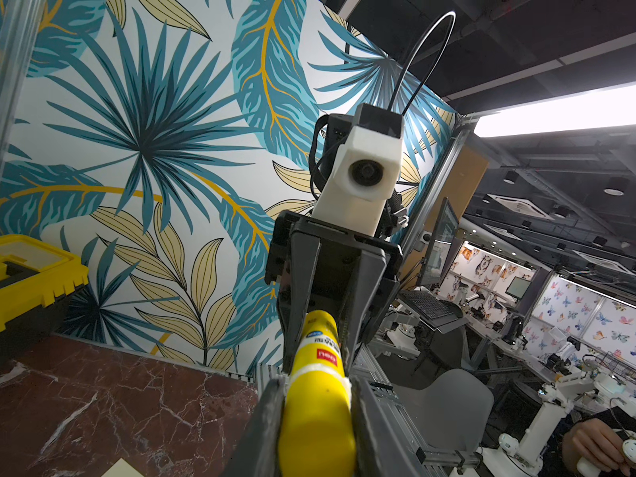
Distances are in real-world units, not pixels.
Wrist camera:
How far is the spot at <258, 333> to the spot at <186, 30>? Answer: 768 mm
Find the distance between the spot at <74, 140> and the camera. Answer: 600 mm
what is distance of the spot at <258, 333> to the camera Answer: 844 mm
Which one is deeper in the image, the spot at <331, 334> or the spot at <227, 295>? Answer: The spot at <227, 295>
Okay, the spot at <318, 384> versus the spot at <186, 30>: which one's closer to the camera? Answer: The spot at <318, 384>
